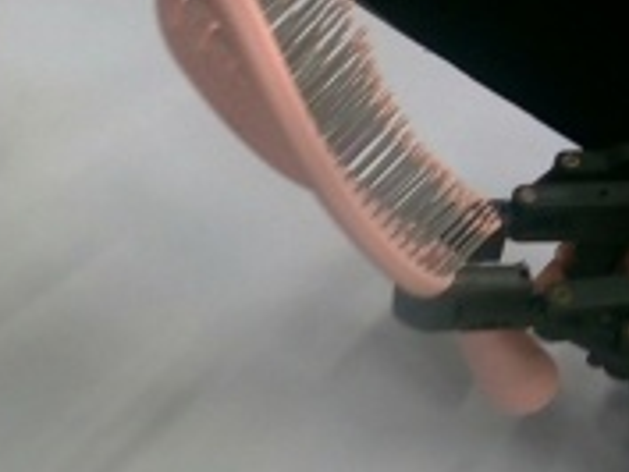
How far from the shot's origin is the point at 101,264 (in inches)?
13.47

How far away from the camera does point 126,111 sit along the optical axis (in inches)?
16.07

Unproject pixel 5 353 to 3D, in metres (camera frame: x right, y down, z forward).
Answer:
(-0.125, 0.048, 0.301)

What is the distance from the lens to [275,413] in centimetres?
32.8

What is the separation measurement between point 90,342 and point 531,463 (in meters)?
0.198

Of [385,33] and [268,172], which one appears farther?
[385,33]

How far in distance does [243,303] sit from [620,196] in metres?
0.165

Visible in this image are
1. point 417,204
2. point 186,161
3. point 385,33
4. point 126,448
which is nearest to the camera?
point 417,204

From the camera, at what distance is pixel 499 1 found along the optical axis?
1064 mm

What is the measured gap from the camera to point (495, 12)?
42.28 inches

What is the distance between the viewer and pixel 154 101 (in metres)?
0.420

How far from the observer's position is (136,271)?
34.7cm

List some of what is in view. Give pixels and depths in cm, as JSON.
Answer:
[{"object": "brush", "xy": [335, 125], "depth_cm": 18.8}]

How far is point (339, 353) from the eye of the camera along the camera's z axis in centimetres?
35.8

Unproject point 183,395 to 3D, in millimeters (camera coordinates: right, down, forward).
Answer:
(-55, 66, 318)

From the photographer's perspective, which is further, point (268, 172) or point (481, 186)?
point (481, 186)

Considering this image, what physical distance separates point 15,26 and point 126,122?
0.095m
